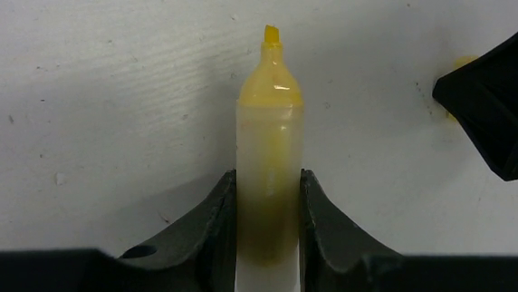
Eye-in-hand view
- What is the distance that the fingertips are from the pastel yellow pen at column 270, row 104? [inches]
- About 1.5 inches.
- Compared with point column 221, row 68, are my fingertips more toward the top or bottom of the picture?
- Bottom.
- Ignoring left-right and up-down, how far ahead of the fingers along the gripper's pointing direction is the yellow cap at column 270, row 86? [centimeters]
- About 0.9 centimeters.
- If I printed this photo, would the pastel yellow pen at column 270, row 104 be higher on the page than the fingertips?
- Yes.
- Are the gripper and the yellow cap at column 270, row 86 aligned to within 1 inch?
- No.
